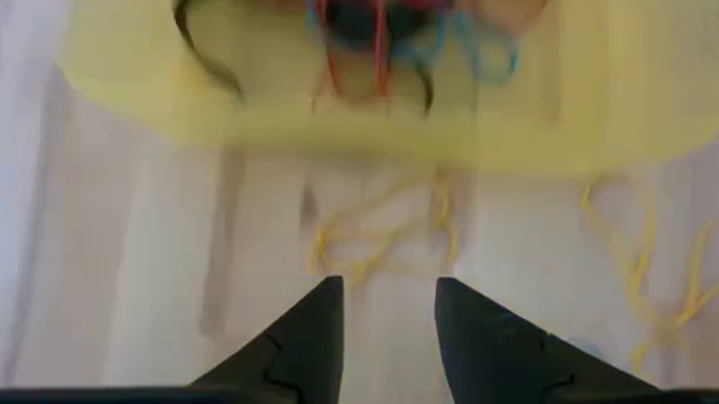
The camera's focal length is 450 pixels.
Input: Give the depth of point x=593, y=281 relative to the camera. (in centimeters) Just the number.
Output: 21.6
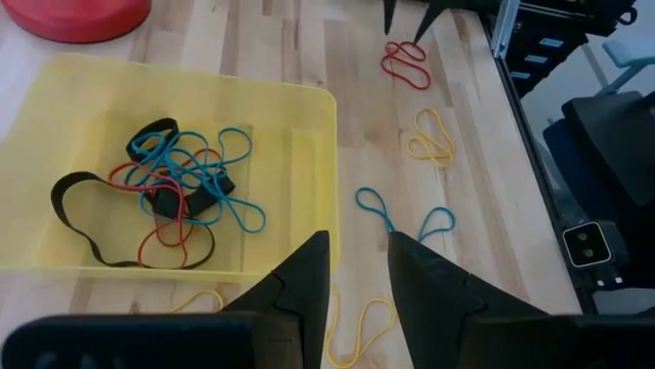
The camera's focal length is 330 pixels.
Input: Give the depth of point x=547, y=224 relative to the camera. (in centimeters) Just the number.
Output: 40.0
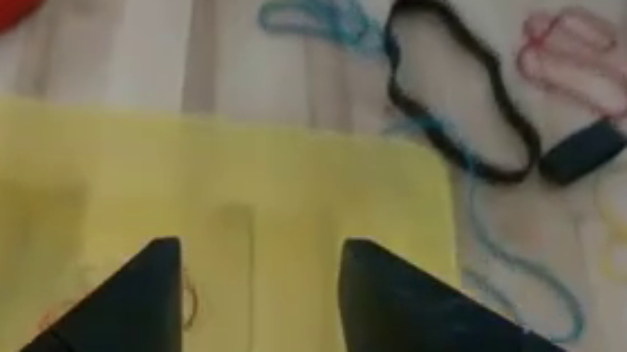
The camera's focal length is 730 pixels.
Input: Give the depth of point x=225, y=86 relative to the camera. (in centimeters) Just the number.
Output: 43.0
